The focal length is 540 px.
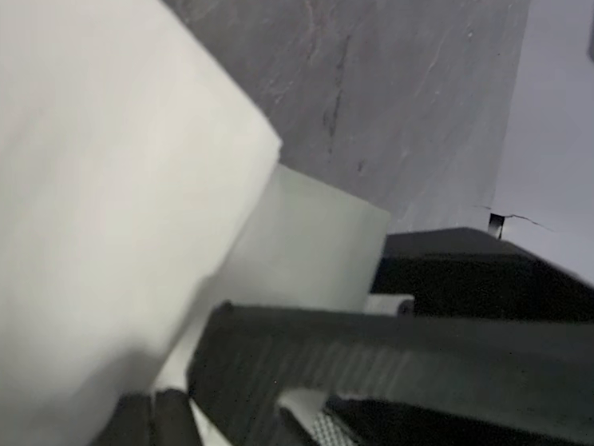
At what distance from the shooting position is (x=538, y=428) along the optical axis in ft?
0.314

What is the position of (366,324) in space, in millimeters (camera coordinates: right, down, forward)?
(10, 15, 98)

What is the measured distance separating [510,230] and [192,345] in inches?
22.62

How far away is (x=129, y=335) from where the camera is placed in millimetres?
89

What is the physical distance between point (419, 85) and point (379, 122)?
0.044 m

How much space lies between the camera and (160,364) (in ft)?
0.322

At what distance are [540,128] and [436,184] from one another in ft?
0.892

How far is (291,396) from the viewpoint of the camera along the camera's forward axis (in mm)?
98

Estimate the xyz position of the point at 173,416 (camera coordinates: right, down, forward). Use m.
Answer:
(-0.020, 0.028, 0.089)

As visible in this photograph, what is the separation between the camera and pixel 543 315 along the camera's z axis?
0.464ft

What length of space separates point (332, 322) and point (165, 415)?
0.100 ft

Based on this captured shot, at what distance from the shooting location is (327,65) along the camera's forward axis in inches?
6.40

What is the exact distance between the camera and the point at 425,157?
29.1 centimetres

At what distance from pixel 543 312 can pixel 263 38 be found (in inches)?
3.23

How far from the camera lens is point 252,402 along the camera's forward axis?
9.6 centimetres

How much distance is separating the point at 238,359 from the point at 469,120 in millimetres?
299

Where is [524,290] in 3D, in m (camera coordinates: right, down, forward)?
(0.046, 0.012, 0.138)

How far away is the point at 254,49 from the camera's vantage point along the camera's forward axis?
12.4 cm
